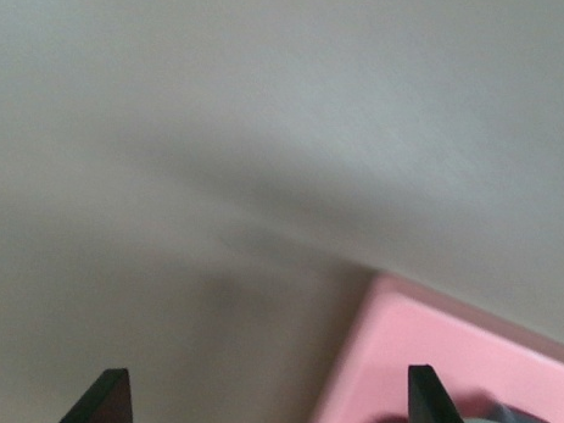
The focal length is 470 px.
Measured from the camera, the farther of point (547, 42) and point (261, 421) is point (261, 421).
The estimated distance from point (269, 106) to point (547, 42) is 22.3 cm.
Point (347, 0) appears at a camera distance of 36.8 cm.
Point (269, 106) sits 38.6 cm from the camera.
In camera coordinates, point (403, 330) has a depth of 38.5 cm.
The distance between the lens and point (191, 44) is 38.9 cm.
